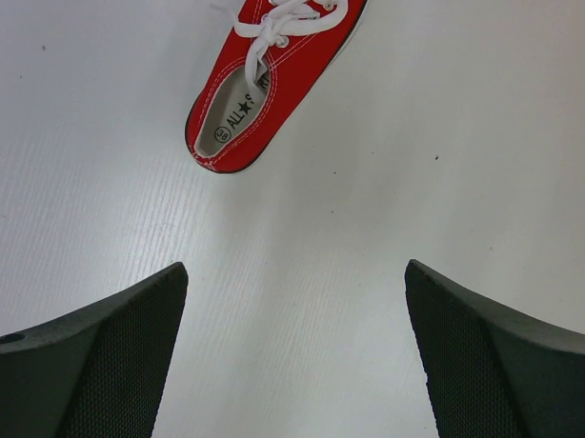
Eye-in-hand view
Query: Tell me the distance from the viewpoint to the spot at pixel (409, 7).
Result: approximately 330 mm
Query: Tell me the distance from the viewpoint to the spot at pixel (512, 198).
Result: approximately 367 mm
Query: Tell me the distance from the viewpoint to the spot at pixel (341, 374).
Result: approximately 358 mm
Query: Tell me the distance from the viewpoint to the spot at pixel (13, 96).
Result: approximately 288 mm
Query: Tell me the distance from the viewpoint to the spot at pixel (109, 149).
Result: approximately 303 mm
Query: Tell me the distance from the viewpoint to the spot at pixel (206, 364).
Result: approximately 335 mm
